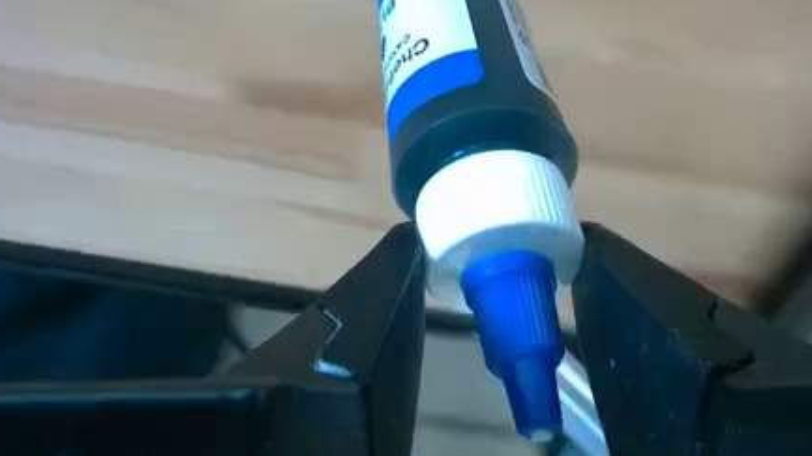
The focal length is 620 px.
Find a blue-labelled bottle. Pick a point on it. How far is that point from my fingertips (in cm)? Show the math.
Where the fingertips would meet: at (512, 258), depth ~ 10.9 cm
Blue-labelled bottle: at (482, 147), depth ~ 10.5 cm
Ahead = object depth - fingertip depth = 10.5 - 10.9 = -0.4 cm
Right of the fingertips ~ -0.5 cm
Down from the fingertips ~ -2.0 cm
Total distance = sqrt(ahead**2 + right**2 + down**2) = sqrt((-0.4)**2 + (-0.5)**2 + (-2.0)**2) = 2.1 cm
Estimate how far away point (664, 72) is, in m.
0.199
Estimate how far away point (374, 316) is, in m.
0.072
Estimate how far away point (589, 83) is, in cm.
20.3
